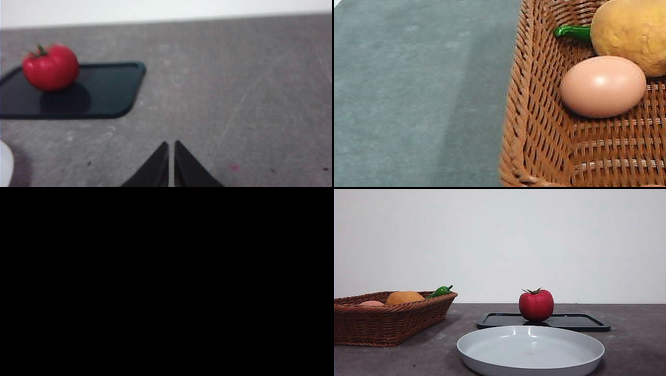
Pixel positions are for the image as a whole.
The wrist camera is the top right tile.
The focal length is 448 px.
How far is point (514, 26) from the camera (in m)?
0.51
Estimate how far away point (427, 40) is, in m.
0.50
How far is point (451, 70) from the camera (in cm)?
43.8
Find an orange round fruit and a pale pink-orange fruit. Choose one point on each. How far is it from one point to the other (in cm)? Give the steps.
Orange round fruit: pixel (653, 33), depth ≈ 32.1 cm
Pale pink-orange fruit: pixel (604, 85), depth ≈ 30.1 cm
Difference in the image plane ≈ 5.5 cm
Depth difference = 32.1 − 30.1 = 2.0 cm
Total distance = √(difference in the image plane² + depth difference²) = √(5.5² + 2.0²) = 5.9 cm
